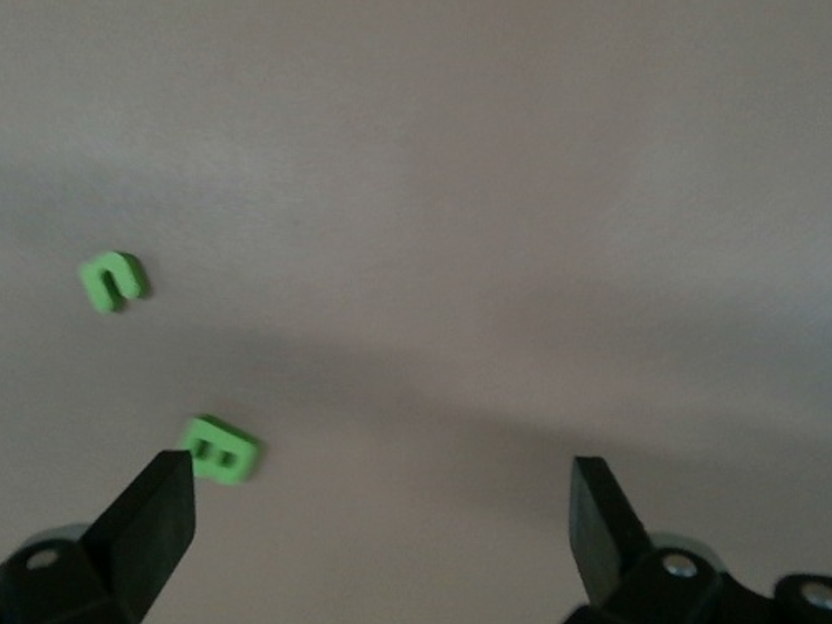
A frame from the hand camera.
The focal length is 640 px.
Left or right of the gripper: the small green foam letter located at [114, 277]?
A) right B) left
B) left
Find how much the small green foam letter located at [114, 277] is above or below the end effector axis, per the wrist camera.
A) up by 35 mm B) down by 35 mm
A) up by 35 mm
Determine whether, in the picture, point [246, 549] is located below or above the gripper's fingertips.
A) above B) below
B) below
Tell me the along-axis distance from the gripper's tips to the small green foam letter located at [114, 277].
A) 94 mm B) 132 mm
B) 132 mm
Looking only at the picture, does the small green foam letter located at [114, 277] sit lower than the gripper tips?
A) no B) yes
A) no
